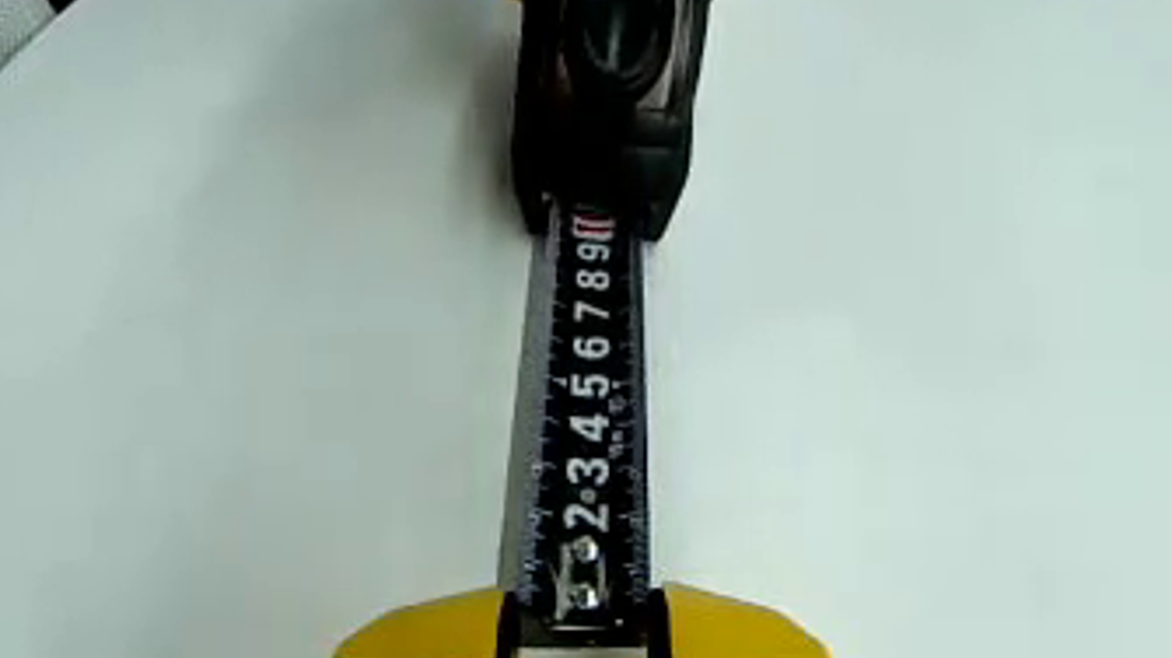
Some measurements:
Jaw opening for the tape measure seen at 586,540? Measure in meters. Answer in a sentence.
The width across the tape measure seen at 586,540 works out to 0.021 meters.
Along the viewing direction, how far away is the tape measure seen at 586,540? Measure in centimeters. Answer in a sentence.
The range from the camera to the tape measure seen at 586,540 is 12.5 centimeters.
